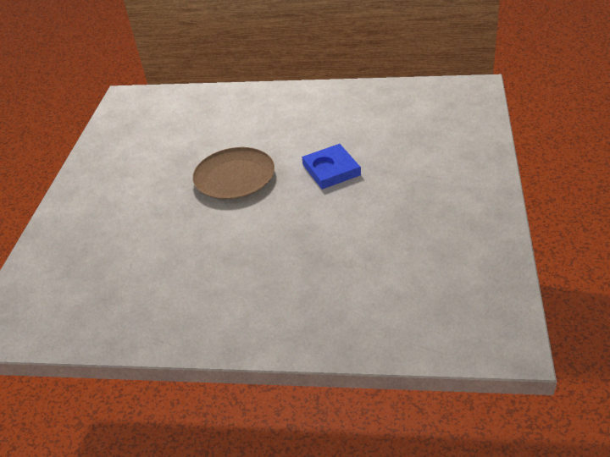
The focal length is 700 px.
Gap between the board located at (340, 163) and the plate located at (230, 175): 4.9cm
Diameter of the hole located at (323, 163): 3.6cm
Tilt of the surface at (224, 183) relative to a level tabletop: 0°
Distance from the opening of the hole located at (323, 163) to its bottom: 0.8cm
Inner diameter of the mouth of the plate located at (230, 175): 13.7cm
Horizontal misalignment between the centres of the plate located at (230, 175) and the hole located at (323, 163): 15.3cm
